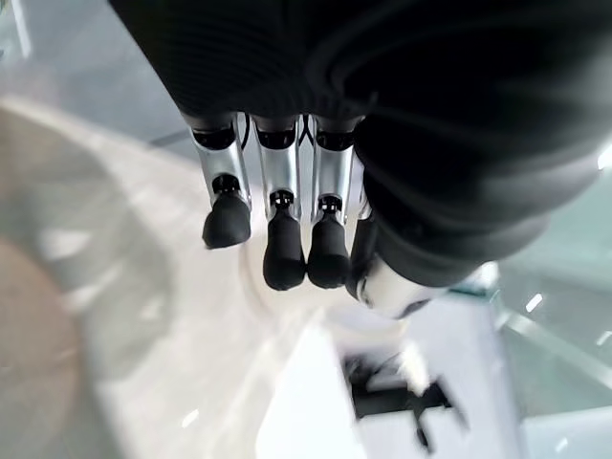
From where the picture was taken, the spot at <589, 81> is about 37 millimeters away.
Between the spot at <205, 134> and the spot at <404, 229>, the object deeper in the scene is the spot at <205, 134>.
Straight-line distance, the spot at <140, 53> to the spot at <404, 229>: 710 millimeters.
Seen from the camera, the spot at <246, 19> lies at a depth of 48 millimeters.
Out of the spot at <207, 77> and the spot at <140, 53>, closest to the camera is the spot at <207, 77>.
